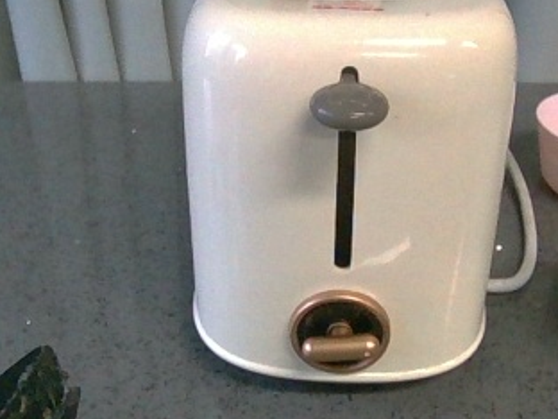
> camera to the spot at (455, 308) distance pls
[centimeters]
around 28.4 cm
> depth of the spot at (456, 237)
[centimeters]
around 26.6 cm
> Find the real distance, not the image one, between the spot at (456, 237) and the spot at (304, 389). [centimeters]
around 9.9 cm
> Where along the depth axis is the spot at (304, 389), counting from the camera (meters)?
around 0.312 m
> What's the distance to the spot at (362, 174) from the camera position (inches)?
around 9.8 in
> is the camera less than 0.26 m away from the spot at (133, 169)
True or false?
false
